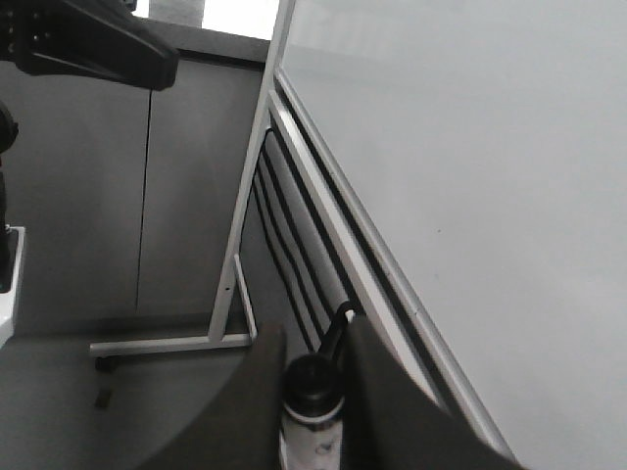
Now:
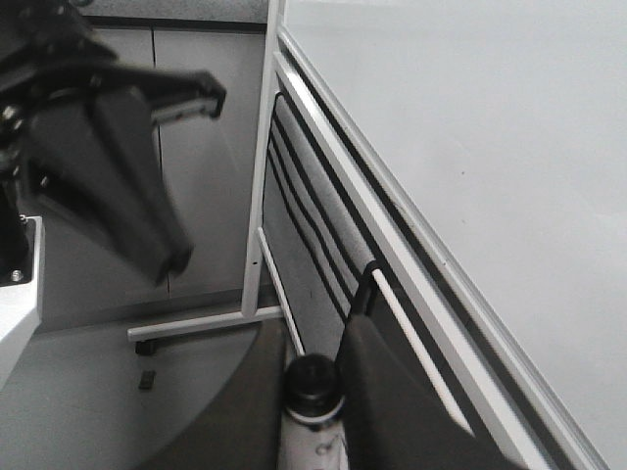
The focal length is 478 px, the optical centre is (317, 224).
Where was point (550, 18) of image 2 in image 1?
[525, 107]
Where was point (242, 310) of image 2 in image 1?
[209, 335]
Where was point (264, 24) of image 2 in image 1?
[262, 63]
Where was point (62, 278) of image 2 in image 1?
[28, 287]
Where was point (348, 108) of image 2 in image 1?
[336, 154]
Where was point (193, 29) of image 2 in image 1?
[193, 59]
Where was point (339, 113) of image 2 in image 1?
[327, 157]
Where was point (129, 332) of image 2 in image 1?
[90, 346]
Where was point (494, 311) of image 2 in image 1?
[457, 363]
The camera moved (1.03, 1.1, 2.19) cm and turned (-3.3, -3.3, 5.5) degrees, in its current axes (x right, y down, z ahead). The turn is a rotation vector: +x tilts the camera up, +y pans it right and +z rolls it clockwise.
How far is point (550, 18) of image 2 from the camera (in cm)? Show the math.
Match in image 1: (525, 107)
Lens distortion: small
With the camera's turn undone = (525, 107) rotated by (3.3, 3.3, -5.5) degrees = (548, 52)
Parallax in y = 52 - 18 = 34 px
Pixels from centre = 52 - 224 = -172 px
Depth = (focal length * move down - pixels from centre * move ahead) / parallax = (478 * 1.1 - (-172) * 2.19) / 34 = (525.8 - (-376.68)) / 34 = 902.48 / 34 = 26.5 cm
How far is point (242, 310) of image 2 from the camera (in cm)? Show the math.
Match in image 1: (209, 335)
Lens distortion: small
With the camera's turn undone = (209, 335) rotated by (3.3, 3.3, -5.5) degrees = (248, 314)
Parallax in x = 248 - 242 = 6 px, too small to triangulate
Depth ≈ 117.4 cm
